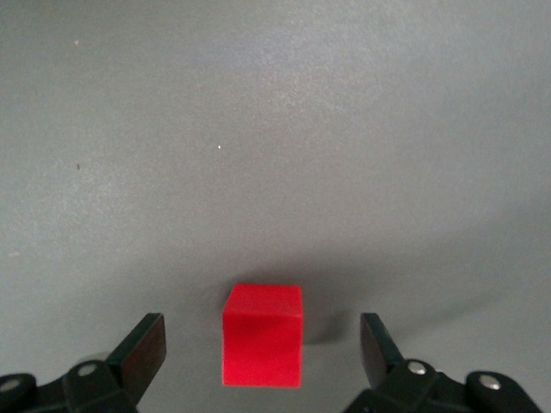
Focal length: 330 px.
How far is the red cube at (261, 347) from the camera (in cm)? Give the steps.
Physical span ≈ 4.6 cm
Edge pixels: (260, 385), (263, 284)
Span in pixels = √((263 − 260)² + (385 − 284)²) = 101 px
Distance = focal length × physical span ÷ span in pixels = 330 × 4.6 ÷ 101 = 15.0 cm
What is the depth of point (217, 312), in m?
0.18
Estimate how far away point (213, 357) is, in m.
0.18
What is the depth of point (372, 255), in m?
0.17
